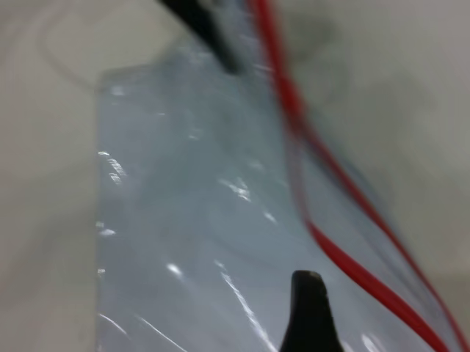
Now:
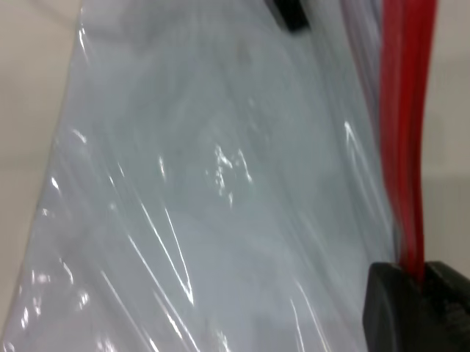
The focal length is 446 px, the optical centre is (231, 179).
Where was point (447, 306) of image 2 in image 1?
on the gripper
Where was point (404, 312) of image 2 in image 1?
on the gripper
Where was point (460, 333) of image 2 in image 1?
on the gripper
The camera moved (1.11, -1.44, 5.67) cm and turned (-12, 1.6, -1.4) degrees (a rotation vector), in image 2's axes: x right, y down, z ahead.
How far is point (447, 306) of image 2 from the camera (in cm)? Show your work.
Same point in image 1: it moves with the camera, so can't triangulate
Depth: about 10.3 cm
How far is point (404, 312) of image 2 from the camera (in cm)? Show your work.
Same point in image 1: it moves with the camera, so can't triangulate
Depth: about 10.2 cm
